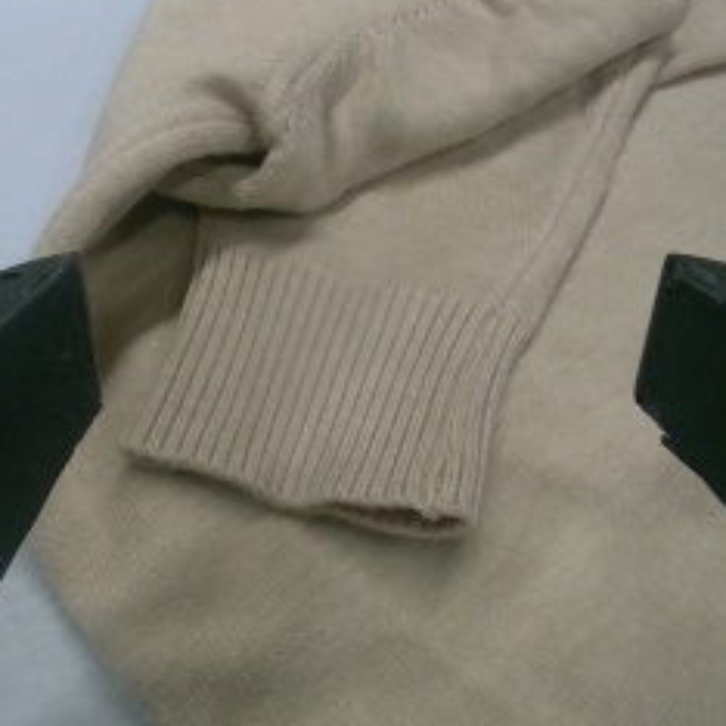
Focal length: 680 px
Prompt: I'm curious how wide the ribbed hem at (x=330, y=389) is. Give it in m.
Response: 0.076 m

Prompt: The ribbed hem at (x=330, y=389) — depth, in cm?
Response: 16.3 cm

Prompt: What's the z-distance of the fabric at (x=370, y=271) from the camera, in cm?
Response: 18.2 cm

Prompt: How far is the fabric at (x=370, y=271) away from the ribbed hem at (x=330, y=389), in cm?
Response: 3.8 cm

